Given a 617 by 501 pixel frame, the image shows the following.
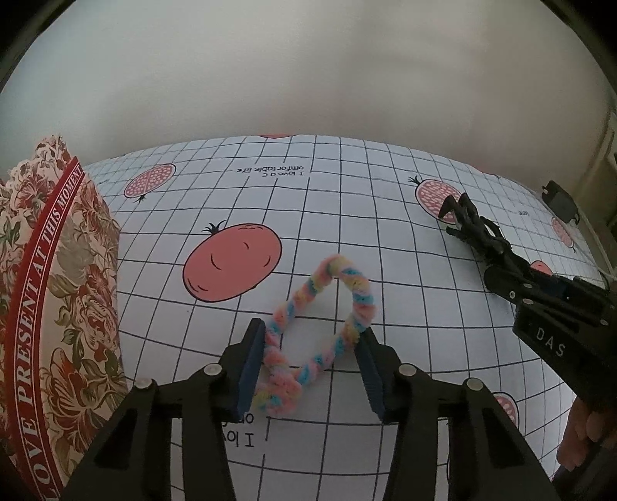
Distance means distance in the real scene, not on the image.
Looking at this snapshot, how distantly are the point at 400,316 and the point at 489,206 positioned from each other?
191mm

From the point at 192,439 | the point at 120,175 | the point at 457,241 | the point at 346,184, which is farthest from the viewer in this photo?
the point at 120,175

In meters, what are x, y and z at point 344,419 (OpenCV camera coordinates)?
(0.020, 0.078, 0.101)

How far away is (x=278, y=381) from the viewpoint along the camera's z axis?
10.8 centimetres

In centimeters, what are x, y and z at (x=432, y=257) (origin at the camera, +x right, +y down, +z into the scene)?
(9.4, -0.6, 16.0)

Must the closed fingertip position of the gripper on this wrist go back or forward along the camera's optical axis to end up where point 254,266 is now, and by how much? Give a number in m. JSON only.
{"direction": "forward", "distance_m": 0.023}

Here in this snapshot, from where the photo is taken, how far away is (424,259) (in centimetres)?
15.9

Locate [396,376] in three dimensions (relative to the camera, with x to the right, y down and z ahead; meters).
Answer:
(0.031, 0.039, 0.073)

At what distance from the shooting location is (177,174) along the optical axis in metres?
0.222

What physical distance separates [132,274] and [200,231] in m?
0.066

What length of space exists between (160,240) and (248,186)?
0.091 metres

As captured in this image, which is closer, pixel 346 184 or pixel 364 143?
pixel 346 184

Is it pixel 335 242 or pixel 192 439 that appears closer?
pixel 192 439

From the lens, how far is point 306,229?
172 millimetres

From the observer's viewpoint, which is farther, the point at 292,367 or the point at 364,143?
the point at 364,143

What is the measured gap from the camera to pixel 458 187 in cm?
21.6

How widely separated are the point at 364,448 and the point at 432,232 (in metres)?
0.163

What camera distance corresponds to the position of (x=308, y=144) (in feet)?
0.816

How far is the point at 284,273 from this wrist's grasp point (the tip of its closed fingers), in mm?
39

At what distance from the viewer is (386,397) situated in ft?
0.218

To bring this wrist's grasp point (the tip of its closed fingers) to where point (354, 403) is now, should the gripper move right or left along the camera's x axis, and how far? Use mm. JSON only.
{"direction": "right", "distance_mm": 25}

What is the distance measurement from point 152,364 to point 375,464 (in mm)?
138

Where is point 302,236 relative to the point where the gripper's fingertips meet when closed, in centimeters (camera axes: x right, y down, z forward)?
(-0.3, -5.6, 3.8)

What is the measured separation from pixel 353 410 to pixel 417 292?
8.4cm

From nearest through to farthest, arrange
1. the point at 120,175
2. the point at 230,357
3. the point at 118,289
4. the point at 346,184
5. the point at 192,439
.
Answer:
the point at 192,439
the point at 230,357
the point at 118,289
the point at 346,184
the point at 120,175

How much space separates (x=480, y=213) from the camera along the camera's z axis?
193 millimetres

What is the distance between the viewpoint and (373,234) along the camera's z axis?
171mm
